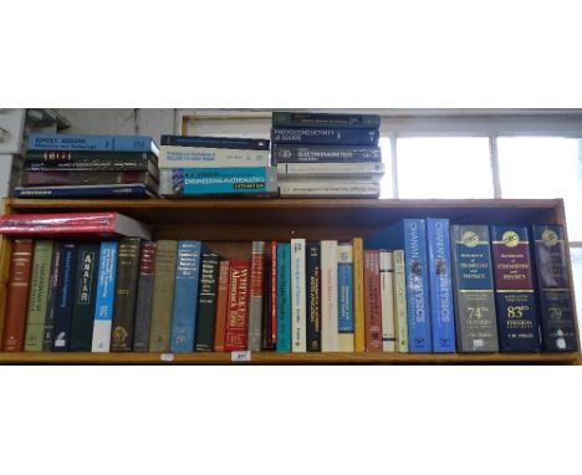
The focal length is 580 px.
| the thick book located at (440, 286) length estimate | 267 mm |
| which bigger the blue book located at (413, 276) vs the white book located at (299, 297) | the blue book |
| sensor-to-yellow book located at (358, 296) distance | 1173 mm |
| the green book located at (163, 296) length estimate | 229 mm |
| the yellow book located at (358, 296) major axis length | 228 mm |
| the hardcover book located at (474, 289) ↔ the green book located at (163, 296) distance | 628 mm |
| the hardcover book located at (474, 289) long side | 252 mm |
